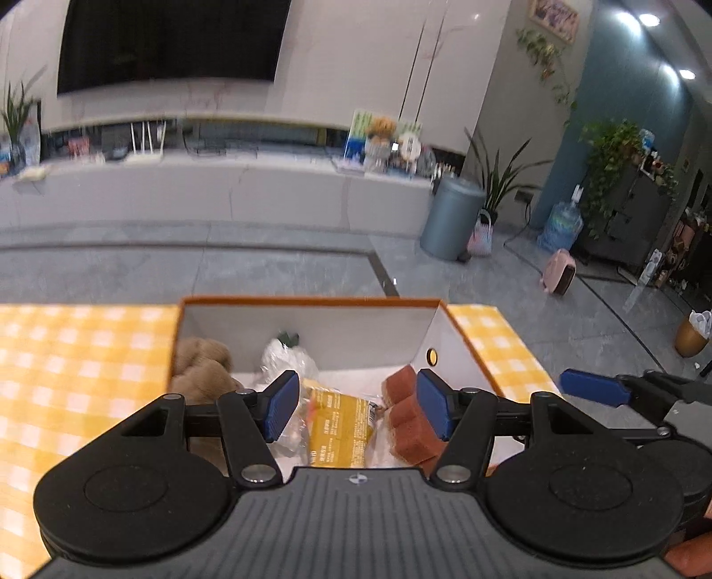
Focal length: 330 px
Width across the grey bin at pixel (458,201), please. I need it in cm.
23.2 centimetres
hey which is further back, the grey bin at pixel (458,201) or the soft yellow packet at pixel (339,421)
the grey bin
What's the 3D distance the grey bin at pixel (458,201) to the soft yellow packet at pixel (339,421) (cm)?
141.1 centimetres
